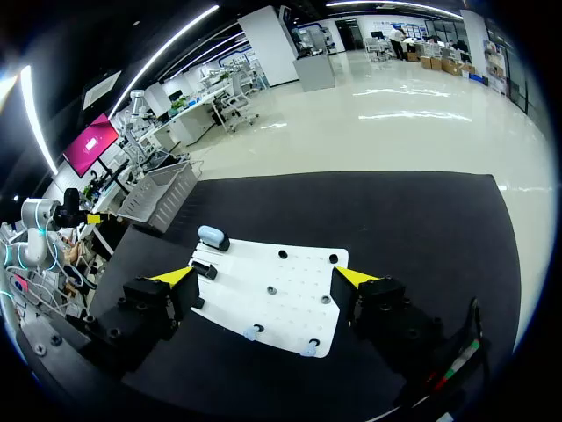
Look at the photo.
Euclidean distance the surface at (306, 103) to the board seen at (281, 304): 10.7 feet.
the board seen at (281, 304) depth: 0.8 feet.
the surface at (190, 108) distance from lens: 9.5 feet.
